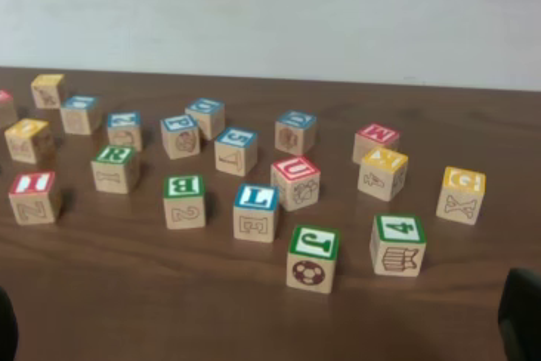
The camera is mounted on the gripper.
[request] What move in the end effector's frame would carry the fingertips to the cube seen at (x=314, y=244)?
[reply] 44 mm right, 116 mm down and 187 mm forward
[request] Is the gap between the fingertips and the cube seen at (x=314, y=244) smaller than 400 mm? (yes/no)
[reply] yes
